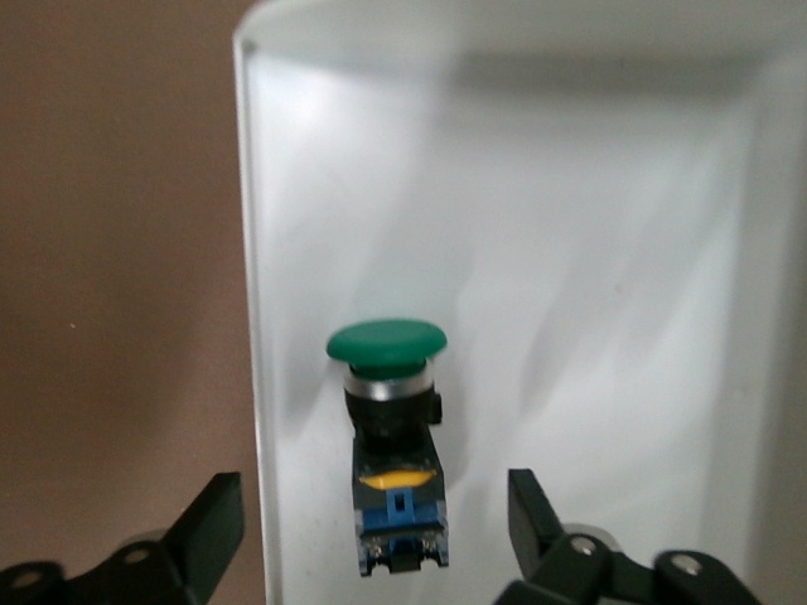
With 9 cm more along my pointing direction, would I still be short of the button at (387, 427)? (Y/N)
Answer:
N.
